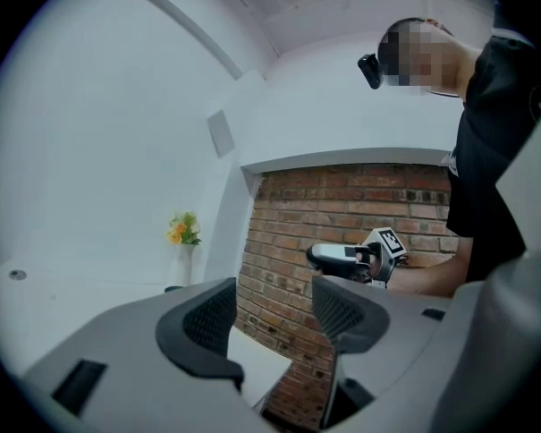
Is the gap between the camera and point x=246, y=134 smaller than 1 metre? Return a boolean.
true
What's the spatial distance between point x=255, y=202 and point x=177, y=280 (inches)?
20.2 inches
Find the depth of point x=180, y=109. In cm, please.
46.6 centimetres
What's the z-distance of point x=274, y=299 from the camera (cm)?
53.2 centimetres
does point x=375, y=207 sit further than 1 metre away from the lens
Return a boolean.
false
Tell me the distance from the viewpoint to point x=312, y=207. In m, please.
0.557 metres
